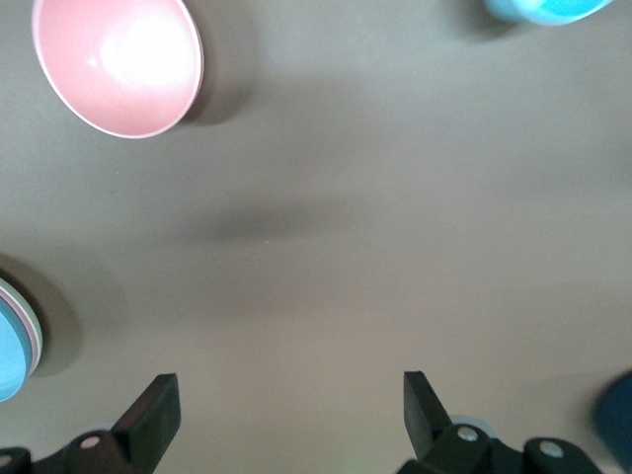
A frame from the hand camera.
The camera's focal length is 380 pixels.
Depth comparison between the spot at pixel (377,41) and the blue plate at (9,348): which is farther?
the blue plate at (9,348)
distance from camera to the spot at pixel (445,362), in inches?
18.8 in
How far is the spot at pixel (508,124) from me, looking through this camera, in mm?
362 mm
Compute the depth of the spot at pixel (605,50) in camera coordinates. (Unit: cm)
33.1 cm
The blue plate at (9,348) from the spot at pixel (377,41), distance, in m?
0.540 m
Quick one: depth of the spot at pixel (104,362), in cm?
52.2 cm
